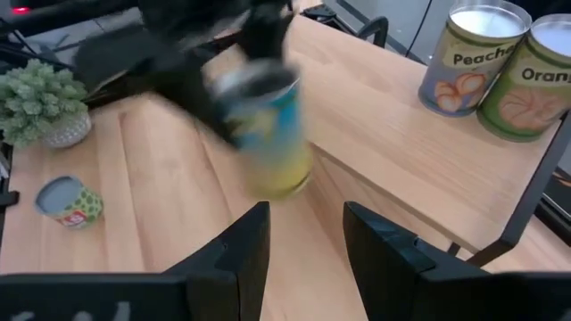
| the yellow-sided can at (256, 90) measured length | 11.0 centimetres |
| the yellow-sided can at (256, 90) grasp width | 5.3 centimetres |
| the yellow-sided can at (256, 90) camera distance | 20.0 centimetres |
